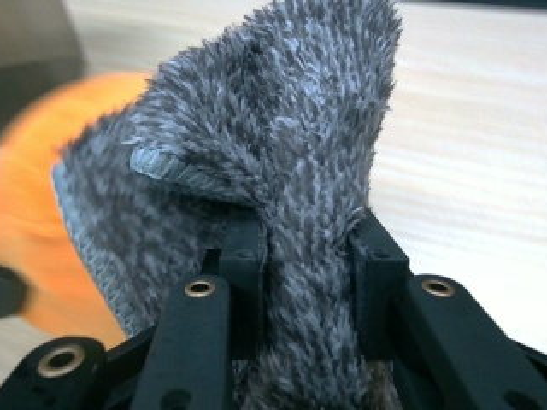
Which lies at the greater depth: the surface at (380, 313) or the orange cloth at pixel (21, 238)? The orange cloth at pixel (21, 238)
Which lies at the greater depth: the grey cloth at pixel (279, 161) or the surface at (460, 233)? The surface at (460, 233)
Which lies at the greater depth: the surface at (183, 388) or the surface at (9, 26)? The surface at (9, 26)
Which lies at the greater depth: the surface at (253, 298) or the surface at (488, 38)? The surface at (488, 38)
How far from the camera would you say the surface at (279, 137) is in m? 0.089m
How much is the distance from the grey cloth at pixel (279, 161) to the orange cloth at pixel (21, 238) in m? 0.108m
